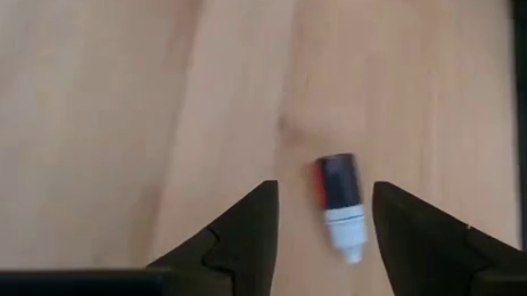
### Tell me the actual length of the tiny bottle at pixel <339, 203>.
Around 2.0 inches long.

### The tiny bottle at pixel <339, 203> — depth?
Roughly 6.5 inches from the viewpoint.

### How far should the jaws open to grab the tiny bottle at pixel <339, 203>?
Roughly 0.7 inches.

